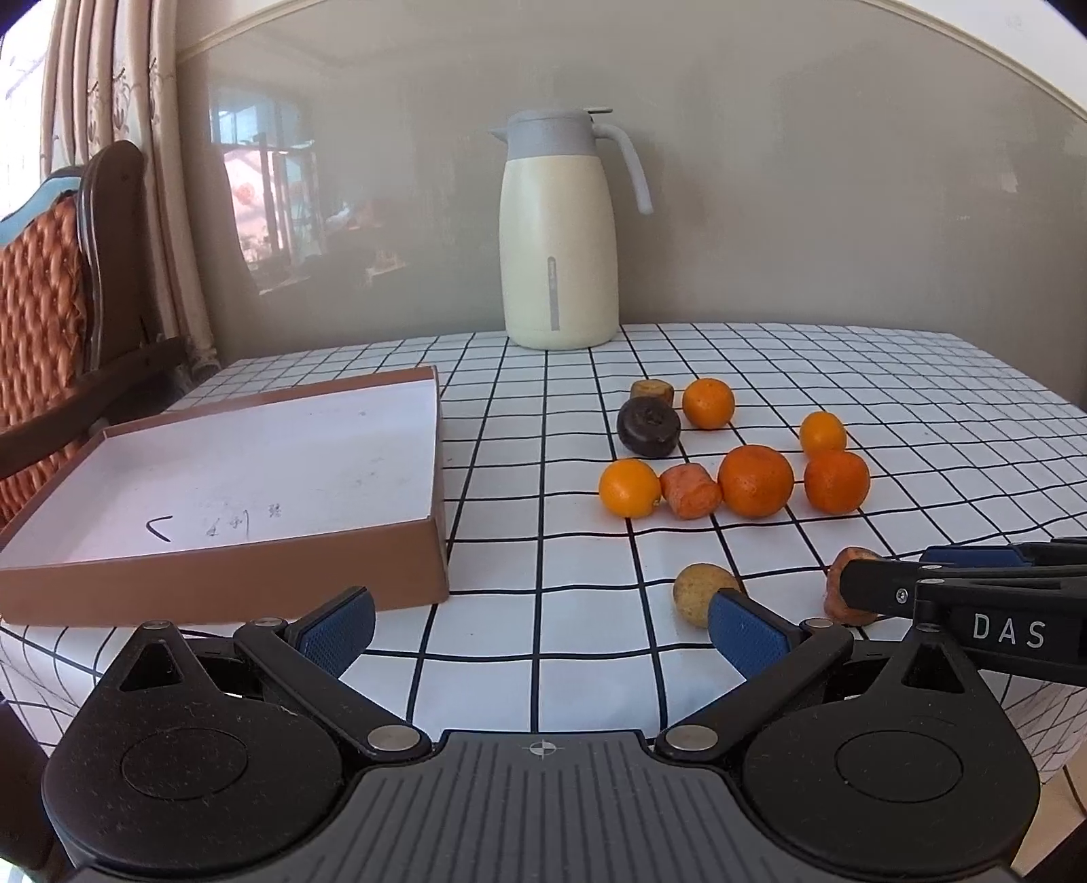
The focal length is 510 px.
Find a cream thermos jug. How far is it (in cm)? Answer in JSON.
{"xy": [556, 222], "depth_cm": 48.3}
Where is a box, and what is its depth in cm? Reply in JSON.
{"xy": [262, 504], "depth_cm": 30.2}
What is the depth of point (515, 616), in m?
0.216
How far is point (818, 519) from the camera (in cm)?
25.7
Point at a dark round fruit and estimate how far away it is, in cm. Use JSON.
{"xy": [647, 424], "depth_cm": 32.3}
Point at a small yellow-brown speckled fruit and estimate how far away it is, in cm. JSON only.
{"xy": [700, 581], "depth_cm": 19.2}
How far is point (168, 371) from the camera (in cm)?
59.0
